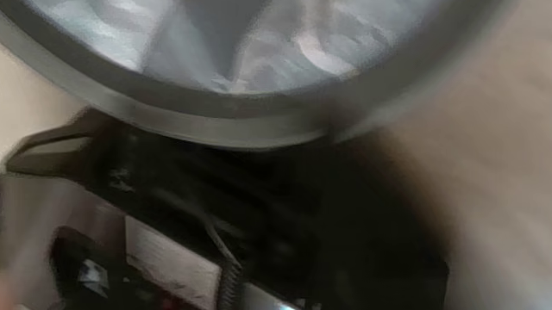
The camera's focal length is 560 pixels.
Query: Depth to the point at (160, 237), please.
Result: 428 millimeters.
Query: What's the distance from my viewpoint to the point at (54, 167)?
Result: 457 millimeters.
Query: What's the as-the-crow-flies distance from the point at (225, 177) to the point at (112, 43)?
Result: 217 millimeters.
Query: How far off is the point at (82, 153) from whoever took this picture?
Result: 461 millimeters.
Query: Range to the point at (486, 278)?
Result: 681 millimeters.
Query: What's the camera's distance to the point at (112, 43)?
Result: 280 millimeters.
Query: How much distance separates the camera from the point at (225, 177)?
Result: 478 millimeters.
